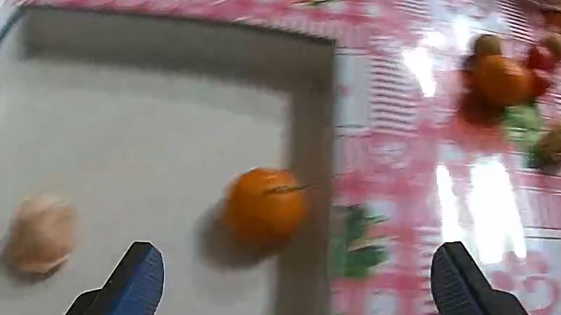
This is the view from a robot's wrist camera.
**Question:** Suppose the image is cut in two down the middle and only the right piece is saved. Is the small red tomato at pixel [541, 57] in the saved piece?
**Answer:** Yes.

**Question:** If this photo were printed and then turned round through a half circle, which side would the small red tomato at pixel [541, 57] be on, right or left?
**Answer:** Left.

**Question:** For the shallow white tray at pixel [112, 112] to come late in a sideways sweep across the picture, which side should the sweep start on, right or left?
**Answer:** Right.

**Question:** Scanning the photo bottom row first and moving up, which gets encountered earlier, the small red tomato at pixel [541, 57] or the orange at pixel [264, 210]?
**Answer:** The orange.

